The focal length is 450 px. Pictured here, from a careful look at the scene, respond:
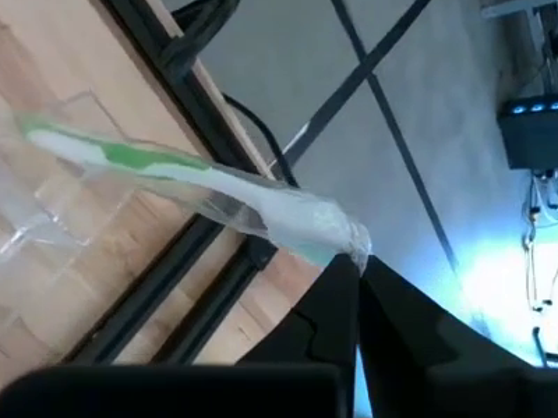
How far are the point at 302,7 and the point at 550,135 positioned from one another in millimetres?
2070

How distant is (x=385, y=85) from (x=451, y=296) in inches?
50.80

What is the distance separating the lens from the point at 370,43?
195.5cm

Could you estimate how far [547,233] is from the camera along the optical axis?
366.6 centimetres

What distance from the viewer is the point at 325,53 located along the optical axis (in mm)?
1757

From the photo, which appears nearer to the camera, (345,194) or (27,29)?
(27,29)

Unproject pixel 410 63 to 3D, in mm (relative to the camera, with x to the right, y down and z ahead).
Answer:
(659, -727, 2194)

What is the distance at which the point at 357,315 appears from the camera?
0.08m

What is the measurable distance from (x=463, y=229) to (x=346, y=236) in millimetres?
2762

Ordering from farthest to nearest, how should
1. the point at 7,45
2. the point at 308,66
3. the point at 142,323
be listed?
the point at 308,66, the point at 142,323, the point at 7,45

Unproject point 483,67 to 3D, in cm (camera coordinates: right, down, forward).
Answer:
(133.0, -92.0, 282.2)

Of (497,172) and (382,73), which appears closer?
(382,73)

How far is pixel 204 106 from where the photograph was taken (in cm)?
36.3

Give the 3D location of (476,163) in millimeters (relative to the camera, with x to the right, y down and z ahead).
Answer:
(1243, -285, 2755)

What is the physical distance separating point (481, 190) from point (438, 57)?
0.94 m

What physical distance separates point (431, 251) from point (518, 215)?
135.2cm

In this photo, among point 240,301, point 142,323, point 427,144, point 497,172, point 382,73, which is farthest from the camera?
point 497,172

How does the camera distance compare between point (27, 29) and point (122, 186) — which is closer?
point (27, 29)

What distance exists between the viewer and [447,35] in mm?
2465

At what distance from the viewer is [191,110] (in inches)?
14.15

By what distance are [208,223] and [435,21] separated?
2.43 meters

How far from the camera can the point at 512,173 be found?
3.21 metres

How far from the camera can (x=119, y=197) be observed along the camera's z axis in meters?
0.34
